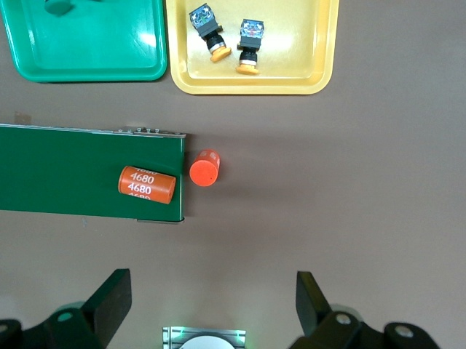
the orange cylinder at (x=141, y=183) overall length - 88 millimeters.
